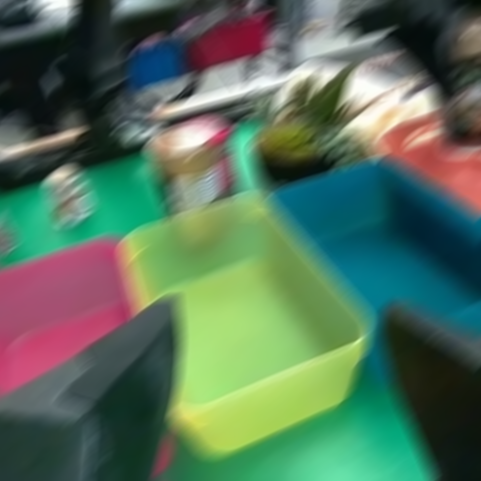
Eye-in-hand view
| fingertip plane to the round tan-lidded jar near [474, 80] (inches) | 11.2 |
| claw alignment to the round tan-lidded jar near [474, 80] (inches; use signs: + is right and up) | 7.0, 2.2 |
